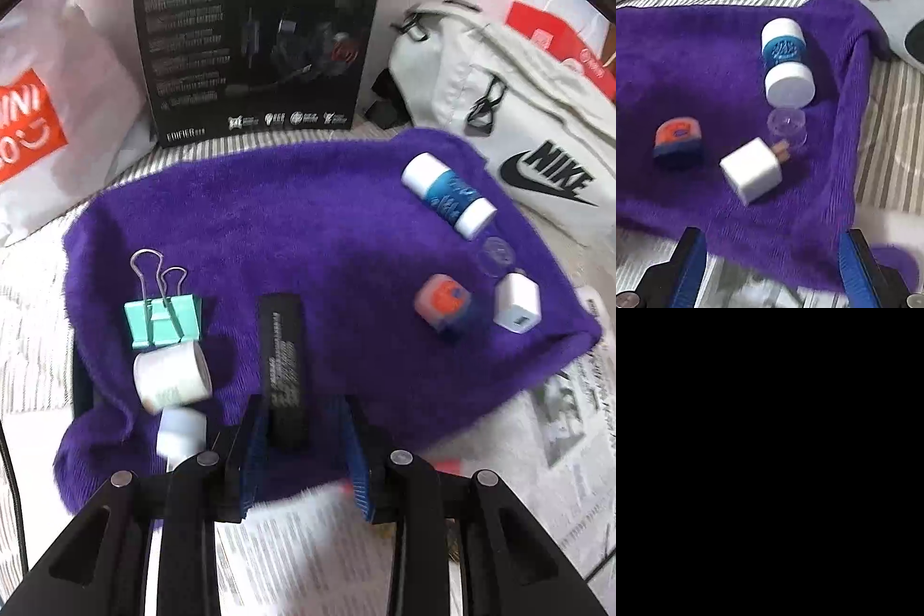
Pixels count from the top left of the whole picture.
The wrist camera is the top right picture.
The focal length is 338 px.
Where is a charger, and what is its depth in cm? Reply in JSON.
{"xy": [753, 170], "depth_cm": 20.1}
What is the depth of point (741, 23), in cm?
30.1
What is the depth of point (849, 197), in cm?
17.9
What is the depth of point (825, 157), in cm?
23.0
